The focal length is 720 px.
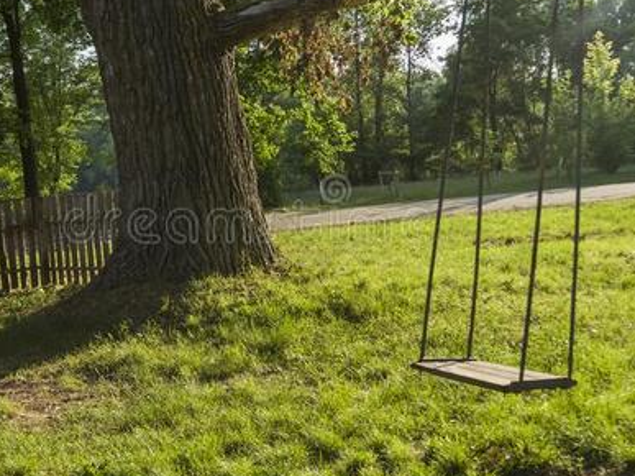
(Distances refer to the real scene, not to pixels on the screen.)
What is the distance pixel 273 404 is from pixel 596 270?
522 cm

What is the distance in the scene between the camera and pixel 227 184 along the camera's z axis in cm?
748

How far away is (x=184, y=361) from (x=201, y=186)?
7.55 feet

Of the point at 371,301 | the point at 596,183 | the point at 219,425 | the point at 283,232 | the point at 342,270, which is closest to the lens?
the point at 219,425

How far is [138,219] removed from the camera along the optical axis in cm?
737

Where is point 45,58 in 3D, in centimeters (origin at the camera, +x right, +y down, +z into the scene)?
(-1073, -708, 2737)

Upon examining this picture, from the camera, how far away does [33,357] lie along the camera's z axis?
239 inches

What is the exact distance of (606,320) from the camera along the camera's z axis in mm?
6252

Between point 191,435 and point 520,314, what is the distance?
347 cm

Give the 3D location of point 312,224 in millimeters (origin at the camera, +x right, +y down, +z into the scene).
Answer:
(-147, -383, 19569)

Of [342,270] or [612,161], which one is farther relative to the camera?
[612,161]

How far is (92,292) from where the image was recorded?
24.3ft

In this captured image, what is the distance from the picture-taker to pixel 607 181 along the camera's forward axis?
29.9 m

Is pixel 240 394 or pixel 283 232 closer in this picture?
pixel 240 394

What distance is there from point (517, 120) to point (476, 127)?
358 cm

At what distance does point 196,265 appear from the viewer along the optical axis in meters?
7.24

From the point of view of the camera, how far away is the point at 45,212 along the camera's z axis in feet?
39.1

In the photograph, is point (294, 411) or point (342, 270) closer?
point (294, 411)

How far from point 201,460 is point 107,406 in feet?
4.04

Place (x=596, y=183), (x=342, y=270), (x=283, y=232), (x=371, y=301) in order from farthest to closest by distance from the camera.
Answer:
(x=596, y=183) → (x=283, y=232) → (x=342, y=270) → (x=371, y=301)

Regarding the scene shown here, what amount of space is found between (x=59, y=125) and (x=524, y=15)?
30576 mm

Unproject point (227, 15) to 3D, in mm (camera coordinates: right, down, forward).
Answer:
(-946, -2336, 7429)

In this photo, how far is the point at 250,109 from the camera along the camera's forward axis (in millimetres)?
16577
